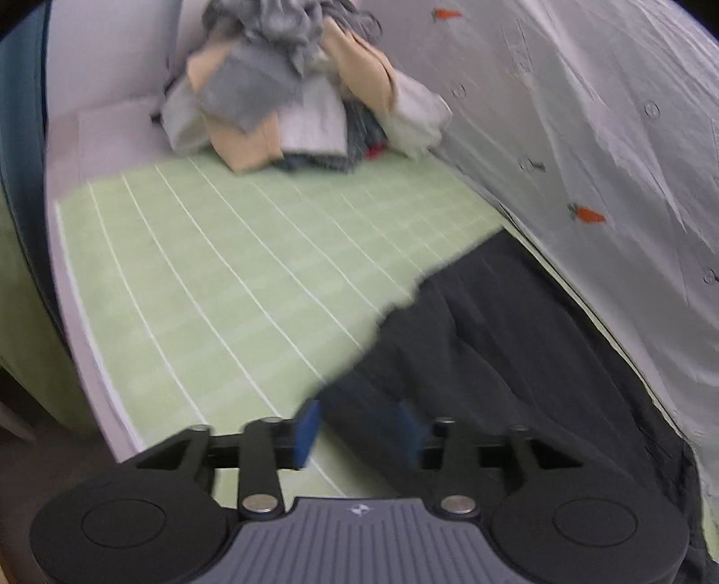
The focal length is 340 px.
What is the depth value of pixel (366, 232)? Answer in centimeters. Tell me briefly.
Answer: The image puts pixel (366, 232) at a depth of 38.3 cm.
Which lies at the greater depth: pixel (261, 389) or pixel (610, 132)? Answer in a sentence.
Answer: Of pixel (261, 389) and pixel (610, 132), the one with the larger depth is pixel (610, 132).
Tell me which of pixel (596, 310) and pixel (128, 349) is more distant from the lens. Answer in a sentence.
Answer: Measured from the camera, the farther of pixel (596, 310) and pixel (128, 349) is pixel (596, 310).
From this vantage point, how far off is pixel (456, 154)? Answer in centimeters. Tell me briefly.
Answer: The camera depth at pixel (456, 154) is 58.0 cm.
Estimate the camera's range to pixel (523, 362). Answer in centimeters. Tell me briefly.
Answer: The distance between the lens and pixel (523, 362) is 34.9 cm.
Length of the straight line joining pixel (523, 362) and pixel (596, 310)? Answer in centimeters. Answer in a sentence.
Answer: In the real scene, pixel (523, 362) and pixel (596, 310) are separated by 30.8 cm, point to point.
